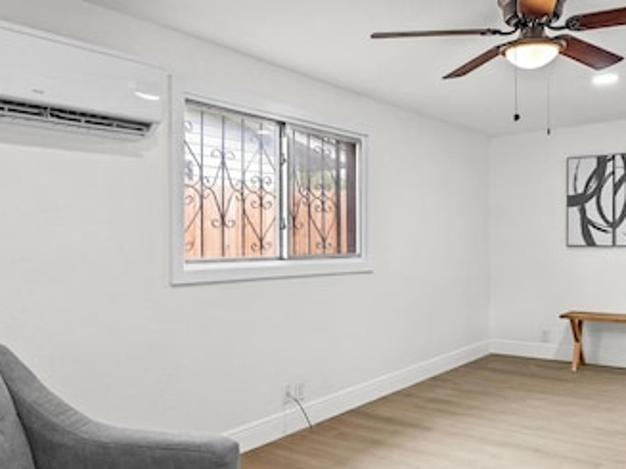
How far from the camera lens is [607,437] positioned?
372 centimetres

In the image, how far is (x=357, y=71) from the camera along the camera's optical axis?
4063 mm

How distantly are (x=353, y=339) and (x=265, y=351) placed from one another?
0.94 meters

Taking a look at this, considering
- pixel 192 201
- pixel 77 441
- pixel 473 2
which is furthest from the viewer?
pixel 192 201

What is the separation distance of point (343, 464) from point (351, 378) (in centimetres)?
115

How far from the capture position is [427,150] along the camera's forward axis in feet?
18.0

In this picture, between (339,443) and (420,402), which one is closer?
(339,443)

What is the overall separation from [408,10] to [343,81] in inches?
53.8

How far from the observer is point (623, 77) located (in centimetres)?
412

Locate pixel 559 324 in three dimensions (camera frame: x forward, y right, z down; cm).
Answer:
(598, 243, 88)

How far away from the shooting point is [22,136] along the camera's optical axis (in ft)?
9.13

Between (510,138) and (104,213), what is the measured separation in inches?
178

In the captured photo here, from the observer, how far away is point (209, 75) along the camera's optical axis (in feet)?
11.7

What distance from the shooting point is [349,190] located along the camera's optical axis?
477 cm

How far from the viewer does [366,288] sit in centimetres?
474

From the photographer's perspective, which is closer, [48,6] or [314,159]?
[48,6]

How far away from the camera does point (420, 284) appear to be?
5.39m

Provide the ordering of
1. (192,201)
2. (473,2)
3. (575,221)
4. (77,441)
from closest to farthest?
(77,441)
(473,2)
(192,201)
(575,221)

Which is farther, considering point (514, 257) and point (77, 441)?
point (514, 257)

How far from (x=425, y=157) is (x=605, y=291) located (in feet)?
7.03

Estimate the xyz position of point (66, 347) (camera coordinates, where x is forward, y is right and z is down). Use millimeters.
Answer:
(2914, -1084, 502)

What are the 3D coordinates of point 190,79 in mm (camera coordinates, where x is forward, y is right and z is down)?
(3464, -644, -829)

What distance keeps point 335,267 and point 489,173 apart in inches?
110
